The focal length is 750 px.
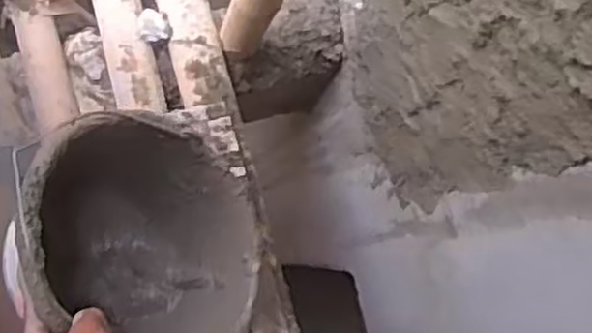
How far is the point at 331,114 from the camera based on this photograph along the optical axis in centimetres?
166.7

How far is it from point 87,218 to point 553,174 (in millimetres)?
582

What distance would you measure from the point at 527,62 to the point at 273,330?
65.1 cm

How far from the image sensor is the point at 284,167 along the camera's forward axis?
82.21 inches

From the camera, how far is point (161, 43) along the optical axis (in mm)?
1428

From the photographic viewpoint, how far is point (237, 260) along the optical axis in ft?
2.36

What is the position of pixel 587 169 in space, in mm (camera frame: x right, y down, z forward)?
(329, 5, 918)

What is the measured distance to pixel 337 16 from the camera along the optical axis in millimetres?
1536

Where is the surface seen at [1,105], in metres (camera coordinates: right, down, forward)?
(-0.543, -0.112, 1.327)

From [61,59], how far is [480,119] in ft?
2.56

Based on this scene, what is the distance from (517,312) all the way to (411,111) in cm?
37.0

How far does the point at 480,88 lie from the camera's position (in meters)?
1.09

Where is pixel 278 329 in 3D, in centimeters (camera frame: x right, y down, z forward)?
(-3.6, 29.6, 135.7)

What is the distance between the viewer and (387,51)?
1364 mm

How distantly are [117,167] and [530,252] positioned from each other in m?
0.60

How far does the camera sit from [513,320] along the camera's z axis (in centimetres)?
117.1

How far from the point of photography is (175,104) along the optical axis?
146.1 centimetres

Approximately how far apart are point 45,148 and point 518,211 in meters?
0.70
